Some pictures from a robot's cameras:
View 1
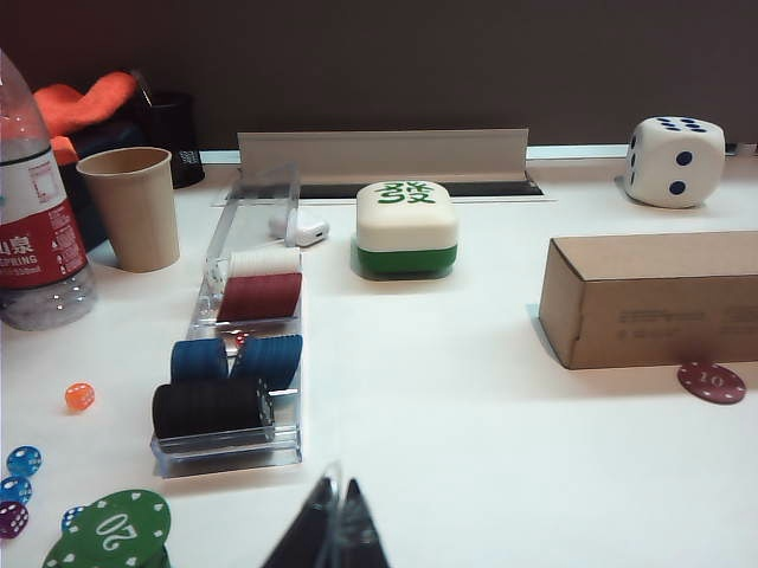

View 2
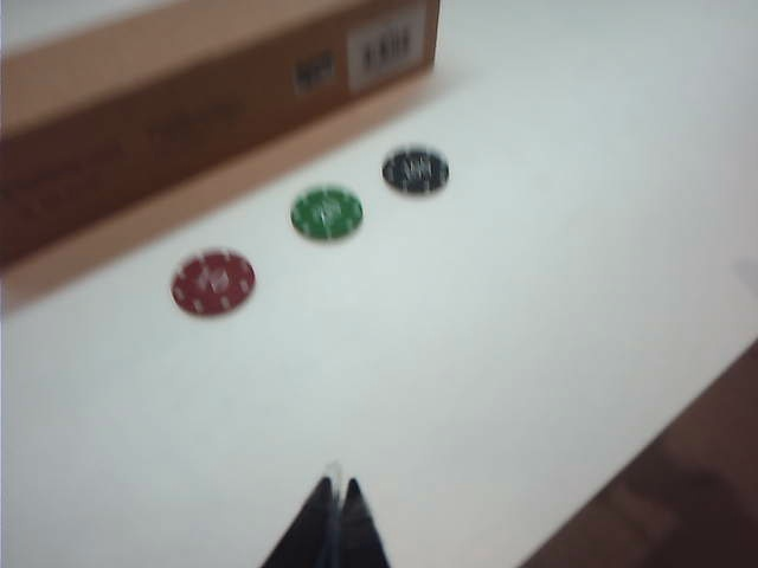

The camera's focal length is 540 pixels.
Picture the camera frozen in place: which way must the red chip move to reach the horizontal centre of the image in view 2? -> Right.
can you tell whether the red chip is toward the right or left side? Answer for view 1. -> Right.
